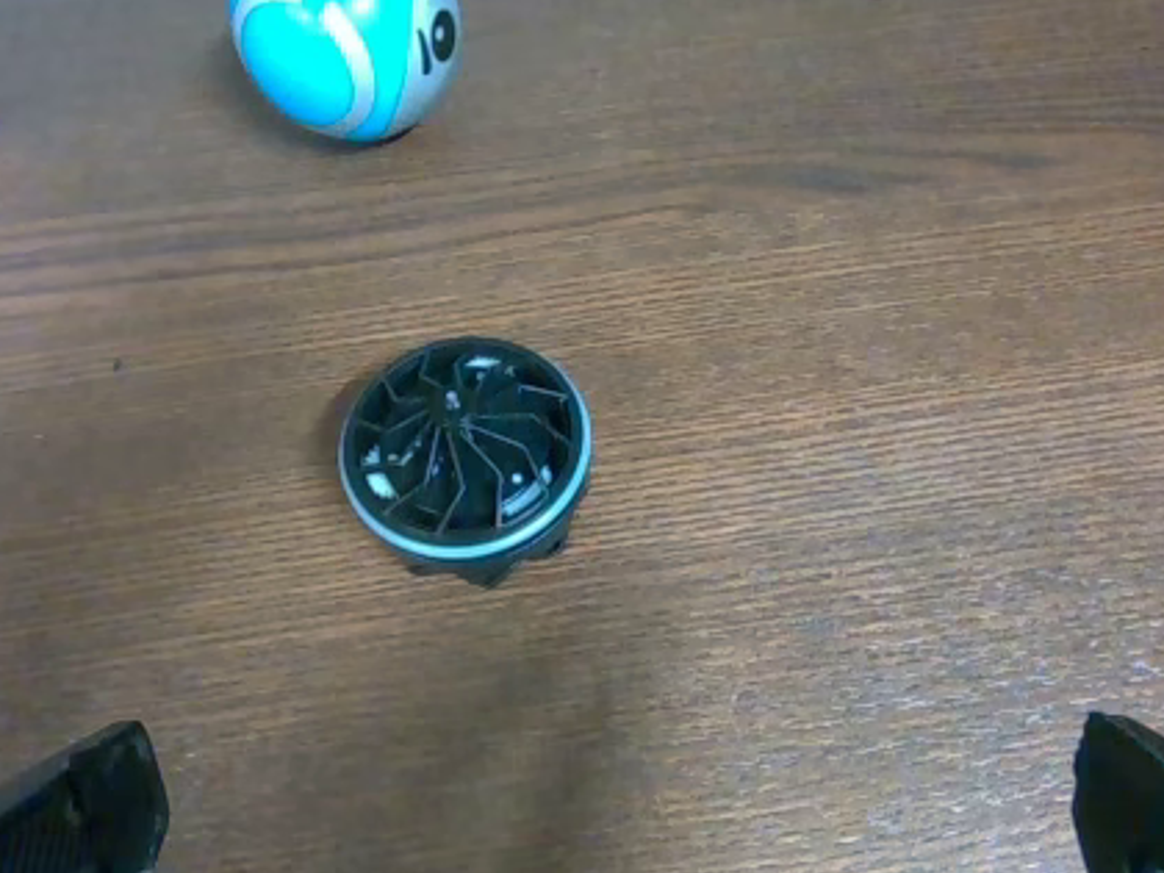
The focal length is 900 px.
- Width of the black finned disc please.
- 5.2 centimetres.
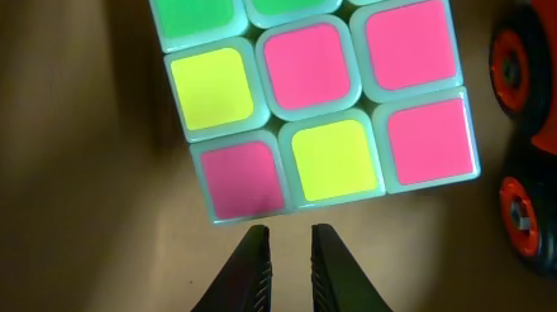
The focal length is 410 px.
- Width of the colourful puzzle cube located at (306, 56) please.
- 2.0 centimetres.
